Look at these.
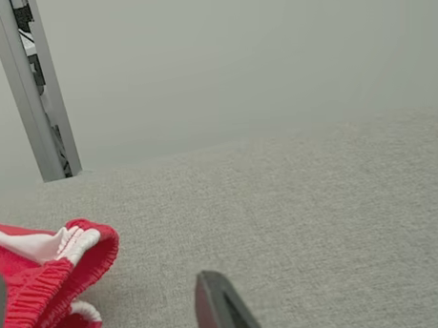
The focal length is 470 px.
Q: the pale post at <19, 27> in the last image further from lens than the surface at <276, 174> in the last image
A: yes
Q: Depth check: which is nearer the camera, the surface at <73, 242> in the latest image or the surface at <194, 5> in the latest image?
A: the surface at <73, 242> in the latest image
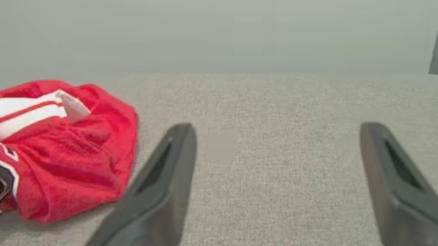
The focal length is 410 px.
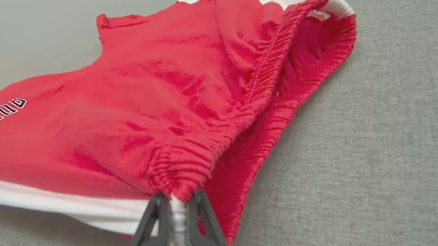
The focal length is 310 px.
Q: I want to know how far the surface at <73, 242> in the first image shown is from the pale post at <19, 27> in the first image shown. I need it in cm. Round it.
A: 51 centimetres
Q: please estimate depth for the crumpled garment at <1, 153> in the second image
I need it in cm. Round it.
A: 26 centimetres
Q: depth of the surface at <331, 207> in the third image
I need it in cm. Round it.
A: 14 centimetres
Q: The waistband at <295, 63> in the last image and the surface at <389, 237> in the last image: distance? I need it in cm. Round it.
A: 11 centimetres
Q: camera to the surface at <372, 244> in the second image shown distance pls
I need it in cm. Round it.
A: 24 centimetres
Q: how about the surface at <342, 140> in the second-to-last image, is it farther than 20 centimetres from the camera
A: yes
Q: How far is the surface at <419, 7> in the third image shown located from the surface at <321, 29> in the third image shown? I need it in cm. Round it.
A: 9 centimetres
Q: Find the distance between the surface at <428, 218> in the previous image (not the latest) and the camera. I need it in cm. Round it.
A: 7 centimetres
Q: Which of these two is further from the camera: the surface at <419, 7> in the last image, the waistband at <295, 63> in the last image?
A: the surface at <419, 7> in the last image
